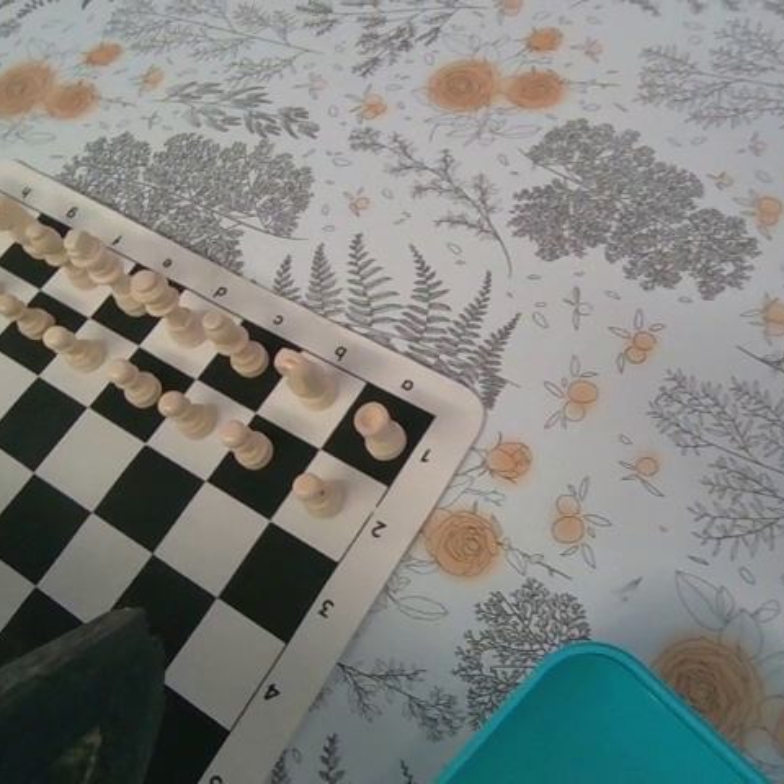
With the gripper as reference, the board at (8, 507) sits to the left.
The board at (8, 507) appears at a camera distance of 31.5 cm.
